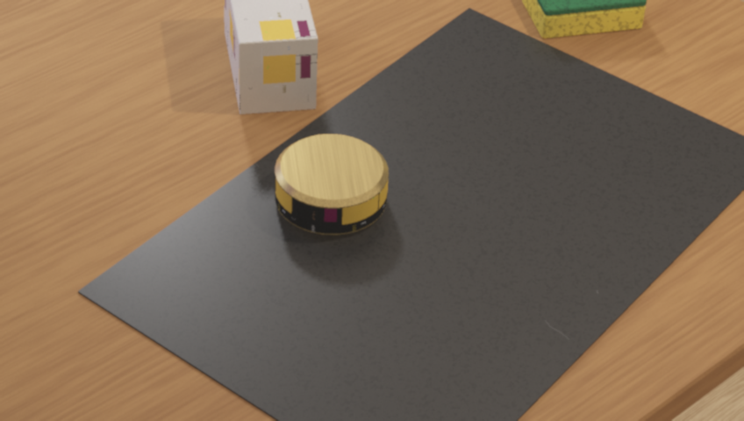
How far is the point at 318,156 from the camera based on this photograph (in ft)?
4.062

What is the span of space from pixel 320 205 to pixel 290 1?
0.699ft

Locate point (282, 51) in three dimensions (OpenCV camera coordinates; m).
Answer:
(-0.070, -0.125, 1.297)

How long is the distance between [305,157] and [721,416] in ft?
3.294

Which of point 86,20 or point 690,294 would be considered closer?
point 690,294

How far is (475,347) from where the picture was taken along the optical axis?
3.751ft

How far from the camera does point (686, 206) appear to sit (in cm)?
126.7

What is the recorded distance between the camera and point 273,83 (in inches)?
51.84

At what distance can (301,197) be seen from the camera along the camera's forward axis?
3.954 feet

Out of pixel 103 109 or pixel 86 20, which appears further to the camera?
pixel 86 20

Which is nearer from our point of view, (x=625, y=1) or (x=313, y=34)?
(x=313, y=34)

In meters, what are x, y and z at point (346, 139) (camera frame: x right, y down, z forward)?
(-0.020, -0.054, 1.255)

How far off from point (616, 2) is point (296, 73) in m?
0.302

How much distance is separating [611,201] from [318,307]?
0.838 ft

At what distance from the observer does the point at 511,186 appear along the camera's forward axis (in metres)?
1.276

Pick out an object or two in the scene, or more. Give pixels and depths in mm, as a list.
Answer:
- can (331,184): 1214 mm

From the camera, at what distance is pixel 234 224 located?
48.36 inches

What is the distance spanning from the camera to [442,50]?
1.408m
